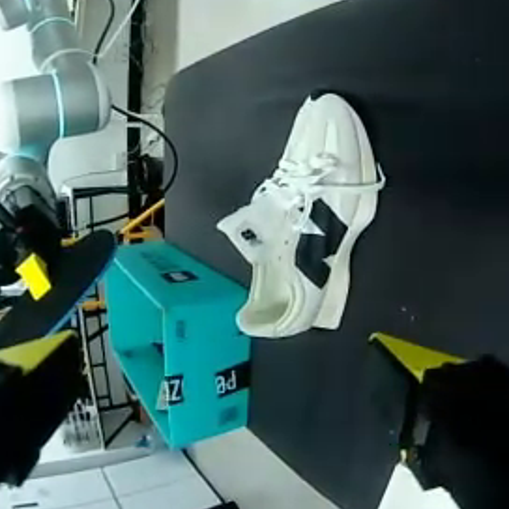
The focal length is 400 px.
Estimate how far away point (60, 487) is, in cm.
249.1
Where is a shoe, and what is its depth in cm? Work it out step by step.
Pixel: (298, 229)
Edges: (259, 335), (335, 96)
Span in the image = sqrt((335 - 259)^2 + (335 - 96)^2) = 251 px
True span ≈ 27.5 cm
Distance from the camera = focal length * true span / span in the image = 400 * 27.5 / 251 = 43.8 cm
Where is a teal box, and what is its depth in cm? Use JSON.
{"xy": [182, 350], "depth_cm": 58.0}
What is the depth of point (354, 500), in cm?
41.8
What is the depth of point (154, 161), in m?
2.600
